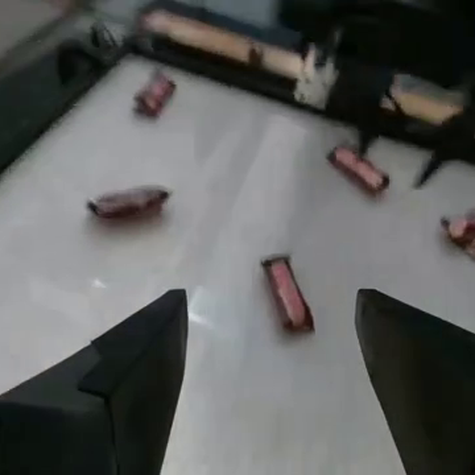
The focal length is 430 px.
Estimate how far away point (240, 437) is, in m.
0.352
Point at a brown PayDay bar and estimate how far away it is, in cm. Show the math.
Position in the image: (297, 318)
Edges: (275, 256), (300, 330)
Apparent span = √((300 − 275)² + (330 − 256)²) = 78 px
True span ≈ 8.3 cm
Distance = focal length × true span ÷ apparent span = 430 × 8.3 ÷ 78 = 45.8 cm
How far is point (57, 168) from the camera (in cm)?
51.1
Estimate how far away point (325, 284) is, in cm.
47.0
